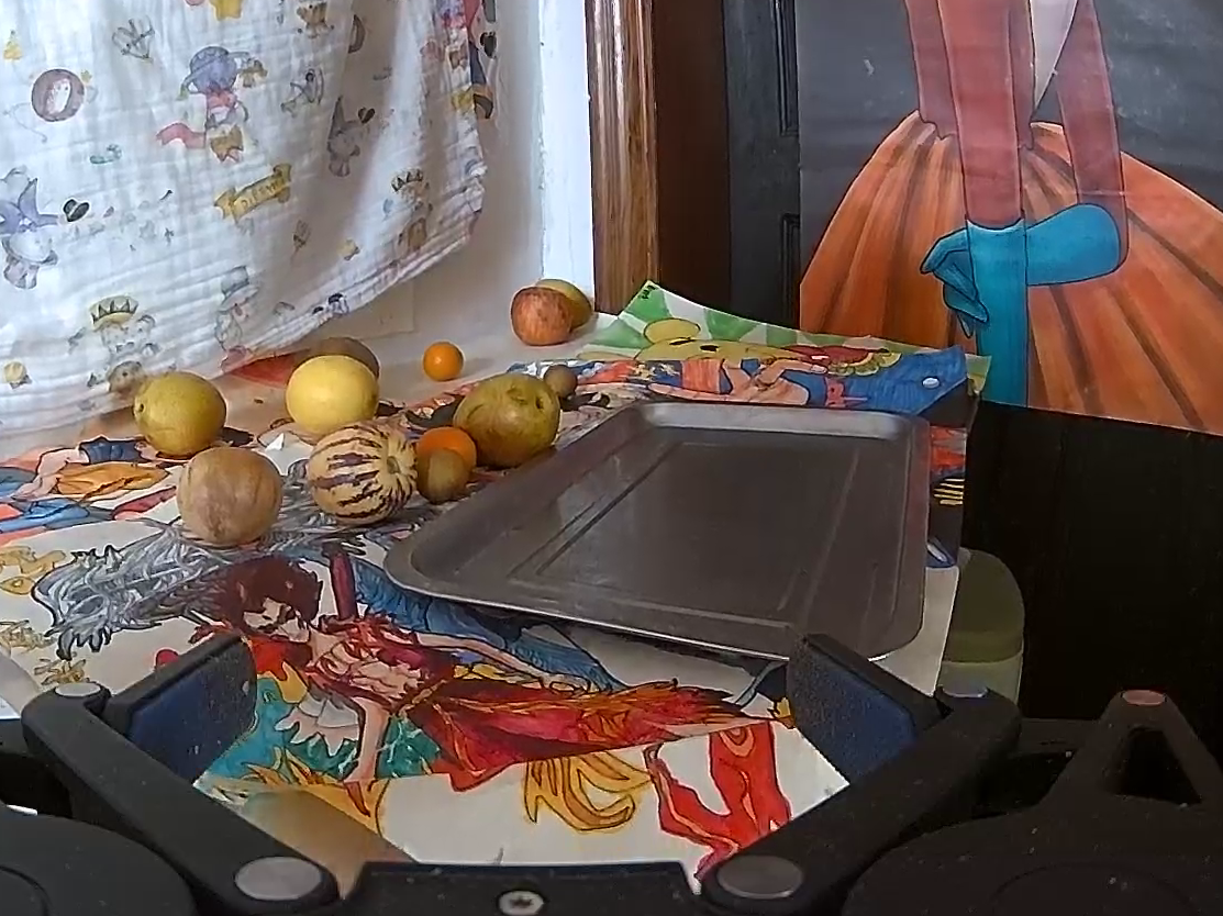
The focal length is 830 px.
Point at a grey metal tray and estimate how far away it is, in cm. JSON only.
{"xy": [686, 522], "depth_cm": 37.8}
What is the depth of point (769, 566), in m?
0.325
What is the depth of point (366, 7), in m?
0.639
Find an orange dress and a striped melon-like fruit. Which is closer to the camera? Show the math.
Orange dress: pixel (1149, 344), depth ≈ 74.9 cm
Striped melon-like fruit: pixel (362, 467), depth ≈ 36.3 cm
Depths: 36.3 < 74.9
Closer: striped melon-like fruit
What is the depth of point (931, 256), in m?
0.881
